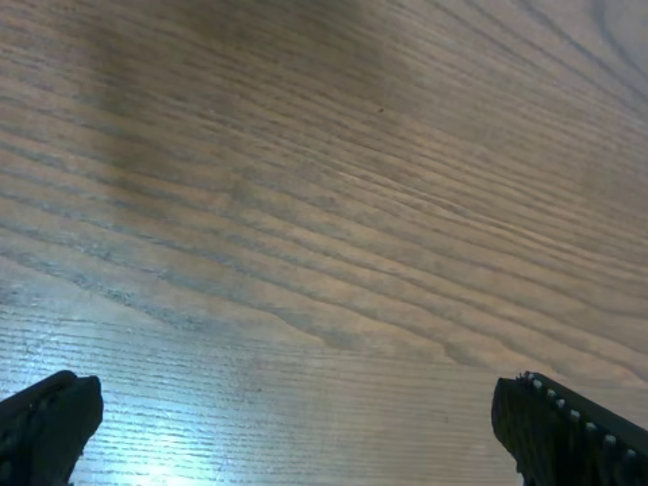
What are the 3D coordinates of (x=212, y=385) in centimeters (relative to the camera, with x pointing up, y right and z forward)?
(-7.3, -5.8, 22.3)

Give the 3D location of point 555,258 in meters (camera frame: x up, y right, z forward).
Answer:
(-0.010, 0.155, 0.302)

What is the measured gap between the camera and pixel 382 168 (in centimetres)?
24.6

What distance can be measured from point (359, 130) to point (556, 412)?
0.183 metres

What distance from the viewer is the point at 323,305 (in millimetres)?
241

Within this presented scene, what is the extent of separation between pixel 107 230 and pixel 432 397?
0.693 ft

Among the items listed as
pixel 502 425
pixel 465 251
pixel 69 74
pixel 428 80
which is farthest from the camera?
pixel 465 251

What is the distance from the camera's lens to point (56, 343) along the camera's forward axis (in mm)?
193

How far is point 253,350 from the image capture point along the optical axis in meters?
0.229

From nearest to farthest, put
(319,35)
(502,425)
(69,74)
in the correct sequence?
(502,425), (69,74), (319,35)

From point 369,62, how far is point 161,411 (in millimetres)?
211

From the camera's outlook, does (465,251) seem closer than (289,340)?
No

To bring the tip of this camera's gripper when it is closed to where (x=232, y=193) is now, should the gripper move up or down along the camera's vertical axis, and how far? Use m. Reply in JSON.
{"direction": "up", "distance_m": 0.058}

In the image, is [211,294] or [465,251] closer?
[211,294]

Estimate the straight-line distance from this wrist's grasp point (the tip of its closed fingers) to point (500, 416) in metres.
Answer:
0.050

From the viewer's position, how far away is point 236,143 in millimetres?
215

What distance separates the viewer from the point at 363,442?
0.260 meters

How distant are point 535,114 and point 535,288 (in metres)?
0.113

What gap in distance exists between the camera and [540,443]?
87 millimetres

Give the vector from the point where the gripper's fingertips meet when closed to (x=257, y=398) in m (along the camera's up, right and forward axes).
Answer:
(-0.050, -0.030, 0.138)

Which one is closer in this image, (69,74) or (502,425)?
(502,425)

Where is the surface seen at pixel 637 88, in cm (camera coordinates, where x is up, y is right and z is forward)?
(10.7, 21.7, 31.3)

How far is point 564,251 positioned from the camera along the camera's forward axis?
11.97 inches

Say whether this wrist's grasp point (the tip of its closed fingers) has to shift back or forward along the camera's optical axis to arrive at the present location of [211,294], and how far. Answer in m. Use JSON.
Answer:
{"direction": "forward", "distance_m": 0.123}

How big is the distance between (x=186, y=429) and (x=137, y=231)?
0.105 m

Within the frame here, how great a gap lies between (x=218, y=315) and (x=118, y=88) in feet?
0.384

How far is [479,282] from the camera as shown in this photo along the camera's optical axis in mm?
280
